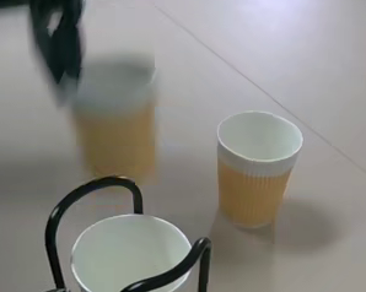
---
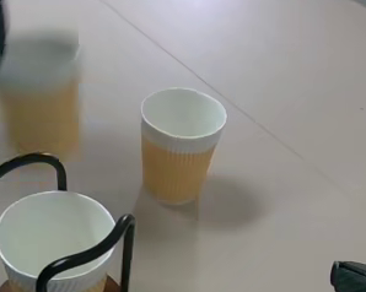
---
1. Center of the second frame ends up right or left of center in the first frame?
Right
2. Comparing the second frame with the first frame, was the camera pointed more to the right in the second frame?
Yes
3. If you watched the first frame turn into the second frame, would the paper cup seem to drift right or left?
Left
